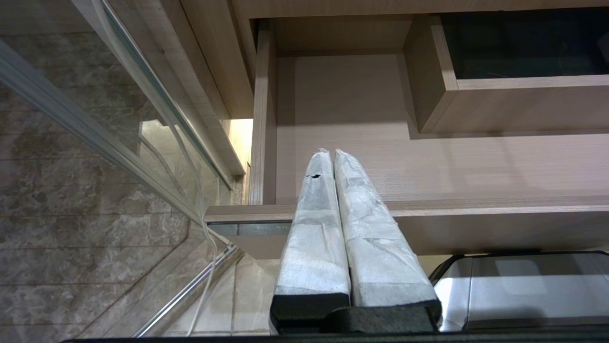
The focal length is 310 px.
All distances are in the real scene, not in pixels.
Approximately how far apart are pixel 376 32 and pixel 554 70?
270mm

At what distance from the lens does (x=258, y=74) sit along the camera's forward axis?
41.9 cm

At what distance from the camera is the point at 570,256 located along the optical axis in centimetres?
42.7

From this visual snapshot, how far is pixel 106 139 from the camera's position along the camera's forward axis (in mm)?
272

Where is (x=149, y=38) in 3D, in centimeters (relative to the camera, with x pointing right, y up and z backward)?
(-16.7, 15.5, -33.8)

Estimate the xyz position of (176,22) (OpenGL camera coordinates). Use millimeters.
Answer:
(-143, 179, -350)

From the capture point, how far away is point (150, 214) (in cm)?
67.2

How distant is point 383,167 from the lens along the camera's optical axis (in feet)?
1.565

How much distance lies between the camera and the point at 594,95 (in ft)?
1.382

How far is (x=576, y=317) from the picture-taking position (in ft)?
1.301

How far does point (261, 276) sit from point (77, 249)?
39.0cm

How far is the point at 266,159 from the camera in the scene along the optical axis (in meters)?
0.385

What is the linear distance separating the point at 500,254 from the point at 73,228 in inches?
31.84

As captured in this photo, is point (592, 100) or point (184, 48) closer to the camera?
point (184, 48)

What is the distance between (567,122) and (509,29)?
0.590 ft

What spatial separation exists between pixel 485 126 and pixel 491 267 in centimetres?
21.9

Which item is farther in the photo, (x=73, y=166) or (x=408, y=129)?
(x=73, y=166)

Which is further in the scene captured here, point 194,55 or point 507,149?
point 507,149

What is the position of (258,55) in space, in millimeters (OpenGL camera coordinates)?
(-60, 175, -434)

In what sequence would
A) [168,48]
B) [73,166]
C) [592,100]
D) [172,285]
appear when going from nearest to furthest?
[168,48] < [592,100] < [172,285] < [73,166]

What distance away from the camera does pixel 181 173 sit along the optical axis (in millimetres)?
427

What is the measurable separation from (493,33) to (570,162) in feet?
0.785

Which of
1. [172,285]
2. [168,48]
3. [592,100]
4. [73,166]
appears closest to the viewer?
[168,48]
